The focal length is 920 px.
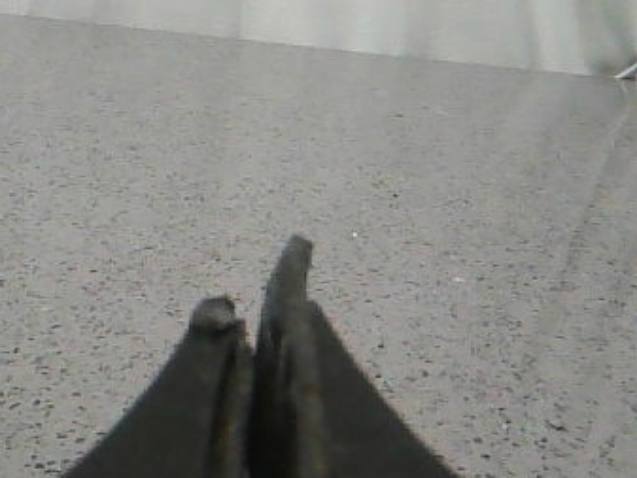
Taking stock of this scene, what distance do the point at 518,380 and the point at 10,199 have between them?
0.236 metres

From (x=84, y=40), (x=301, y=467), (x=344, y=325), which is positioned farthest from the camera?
(x=84, y=40)

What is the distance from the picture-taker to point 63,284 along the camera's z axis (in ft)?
1.145

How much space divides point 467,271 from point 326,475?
332 mm

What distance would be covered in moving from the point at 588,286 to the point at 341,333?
125 millimetres

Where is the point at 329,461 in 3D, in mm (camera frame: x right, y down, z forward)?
(1, 19, 81)

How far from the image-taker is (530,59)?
31.52 inches

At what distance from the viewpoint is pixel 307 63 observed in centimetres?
72.8

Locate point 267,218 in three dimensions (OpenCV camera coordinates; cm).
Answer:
(-2.4, -1.0, 43.2)

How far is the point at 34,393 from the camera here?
284 millimetres

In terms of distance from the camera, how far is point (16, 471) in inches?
9.95

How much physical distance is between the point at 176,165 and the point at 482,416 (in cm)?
23.5

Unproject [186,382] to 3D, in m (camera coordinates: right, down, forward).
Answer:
(-0.014, 0.015, 0.098)

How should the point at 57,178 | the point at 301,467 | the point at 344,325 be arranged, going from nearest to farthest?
the point at 301,467 → the point at 344,325 → the point at 57,178

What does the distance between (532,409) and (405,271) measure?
9.9cm

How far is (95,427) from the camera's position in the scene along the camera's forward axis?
0.273 m

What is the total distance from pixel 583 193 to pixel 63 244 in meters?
0.285

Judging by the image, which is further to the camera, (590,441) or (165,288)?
(165,288)

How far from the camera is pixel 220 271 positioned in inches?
14.78

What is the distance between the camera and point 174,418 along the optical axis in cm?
9.0

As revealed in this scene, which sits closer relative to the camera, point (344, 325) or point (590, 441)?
point (590, 441)

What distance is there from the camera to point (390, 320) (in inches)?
14.00

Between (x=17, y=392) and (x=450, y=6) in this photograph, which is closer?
(x=17, y=392)
